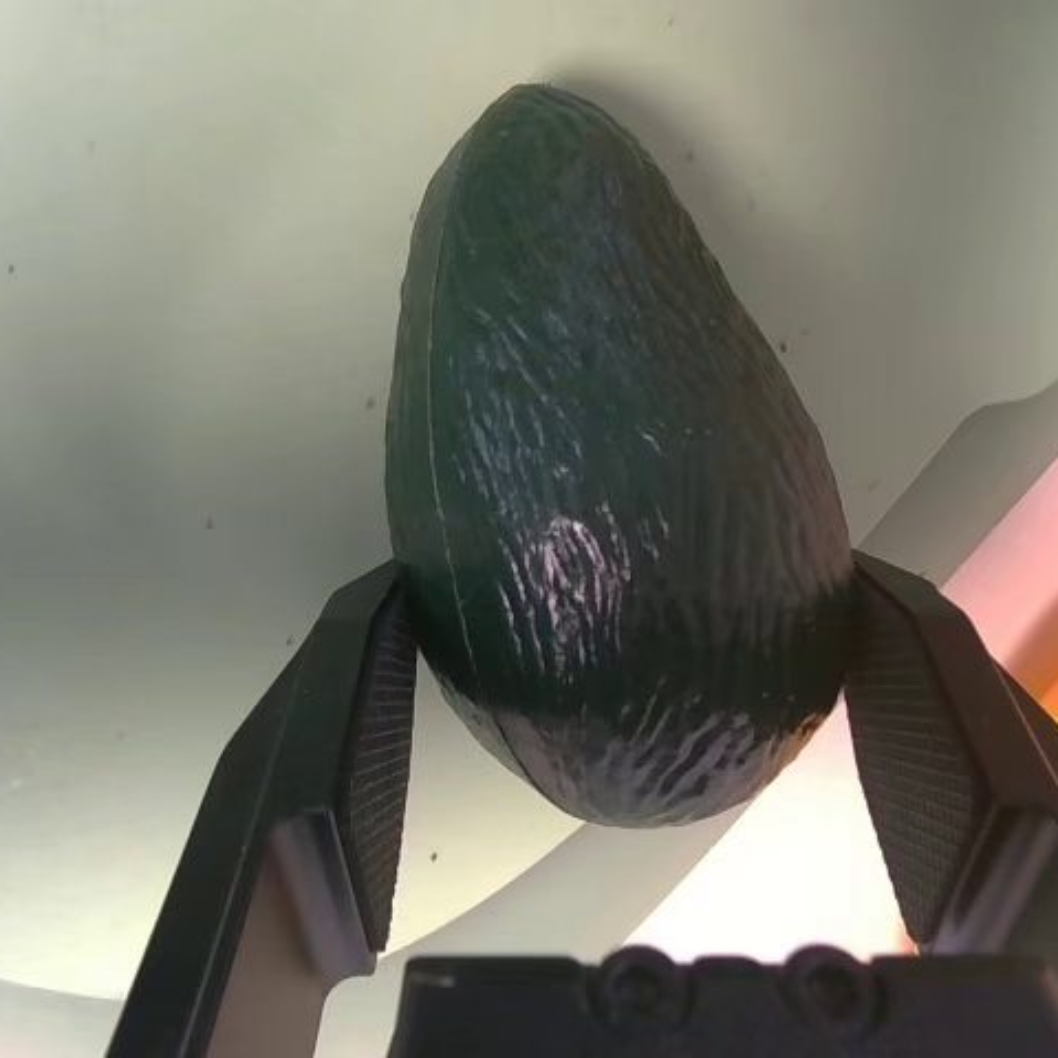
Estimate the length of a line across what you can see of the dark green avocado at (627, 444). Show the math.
True size ~ 5.2 cm
Endpoints: (404, 567), (777, 363)
Size in pixels = sqrt((777 - 404)**2 + (567 - 363)**2) = 425 px
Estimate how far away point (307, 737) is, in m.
0.087
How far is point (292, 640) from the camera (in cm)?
14.7
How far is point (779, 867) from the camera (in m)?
0.181
